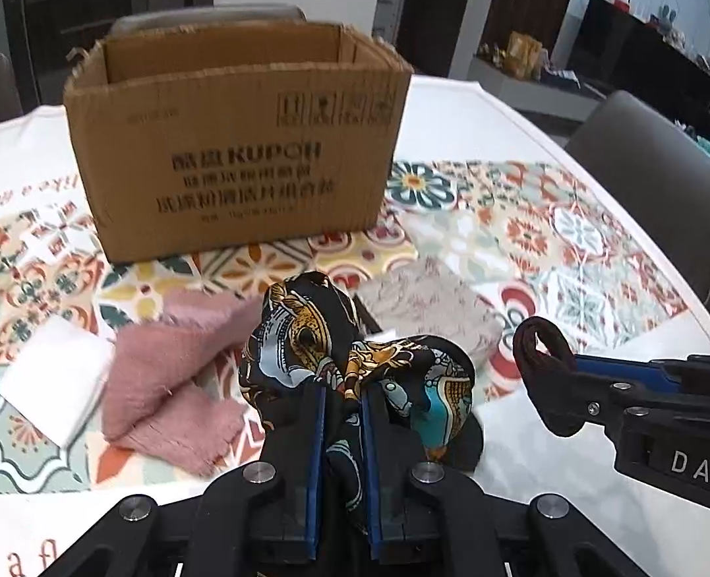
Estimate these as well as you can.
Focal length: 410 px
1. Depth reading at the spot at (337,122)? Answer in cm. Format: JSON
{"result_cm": 25.8}
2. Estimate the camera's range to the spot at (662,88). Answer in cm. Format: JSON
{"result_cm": 252.7}
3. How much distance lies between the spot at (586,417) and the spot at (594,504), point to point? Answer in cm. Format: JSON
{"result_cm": 15.9}
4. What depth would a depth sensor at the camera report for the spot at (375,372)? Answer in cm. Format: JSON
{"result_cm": 11.8}
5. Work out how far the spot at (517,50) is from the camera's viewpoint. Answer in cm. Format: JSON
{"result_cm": 205.2}
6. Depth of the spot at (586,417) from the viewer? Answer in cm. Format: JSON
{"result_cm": 12.5}
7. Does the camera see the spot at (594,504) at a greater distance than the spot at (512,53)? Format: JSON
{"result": false}
